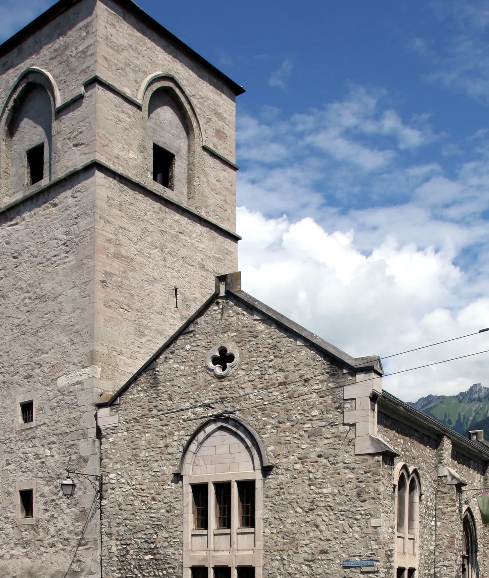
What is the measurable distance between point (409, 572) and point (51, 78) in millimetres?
20482

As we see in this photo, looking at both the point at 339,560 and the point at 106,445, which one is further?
the point at 106,445

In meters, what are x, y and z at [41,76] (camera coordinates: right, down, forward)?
(-7.37, -7.73, 29.66)

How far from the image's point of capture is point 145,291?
1079 inches

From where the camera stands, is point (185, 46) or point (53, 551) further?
point (185, 46)

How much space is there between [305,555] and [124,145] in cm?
1537

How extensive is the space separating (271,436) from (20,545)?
396 inches

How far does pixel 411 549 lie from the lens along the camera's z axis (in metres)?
21.5

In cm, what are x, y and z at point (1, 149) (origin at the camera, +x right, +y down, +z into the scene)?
(-915, -523, 3063)

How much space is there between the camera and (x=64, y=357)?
25.8 metres

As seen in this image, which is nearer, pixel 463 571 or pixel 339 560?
pixel 339 560

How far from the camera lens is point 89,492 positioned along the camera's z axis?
23.8 m

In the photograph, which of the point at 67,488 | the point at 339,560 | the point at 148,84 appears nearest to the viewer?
the point at 339,560

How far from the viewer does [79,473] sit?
2428 centimetres

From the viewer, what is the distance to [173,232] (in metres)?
29.3

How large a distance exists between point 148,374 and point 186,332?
1777 mm

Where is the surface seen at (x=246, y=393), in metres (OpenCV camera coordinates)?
(0.06, 2.81, 21.46)

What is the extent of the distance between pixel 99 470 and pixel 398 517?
8.87m

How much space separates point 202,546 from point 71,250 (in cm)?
1066

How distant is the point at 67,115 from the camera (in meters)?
28.2

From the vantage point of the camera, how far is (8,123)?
30847 mm

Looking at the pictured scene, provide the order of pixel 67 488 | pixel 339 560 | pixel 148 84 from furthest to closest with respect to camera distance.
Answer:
1. pixel 148 84
2. pixel 67 488
3. pixel 339 560

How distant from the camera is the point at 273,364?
21.1 meters
